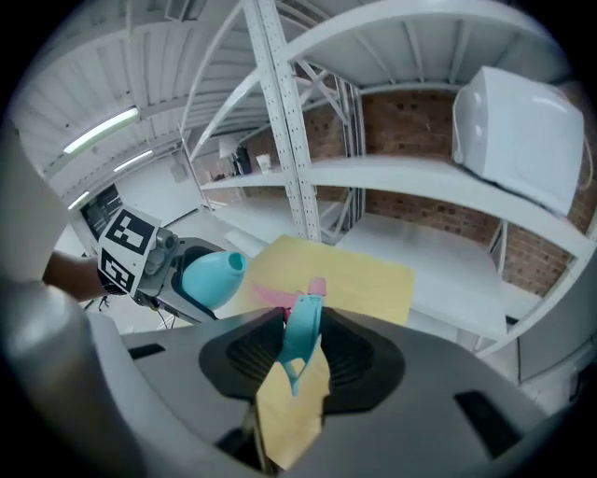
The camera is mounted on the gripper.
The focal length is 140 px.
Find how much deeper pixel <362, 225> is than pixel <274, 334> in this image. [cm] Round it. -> 81 centimetres.
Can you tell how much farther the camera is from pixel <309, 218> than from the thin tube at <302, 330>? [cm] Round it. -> 50 centimetres.
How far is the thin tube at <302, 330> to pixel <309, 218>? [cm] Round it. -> 52 centimetres.
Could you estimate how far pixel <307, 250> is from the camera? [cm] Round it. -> 59 centimetres.
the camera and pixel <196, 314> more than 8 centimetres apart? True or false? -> True.
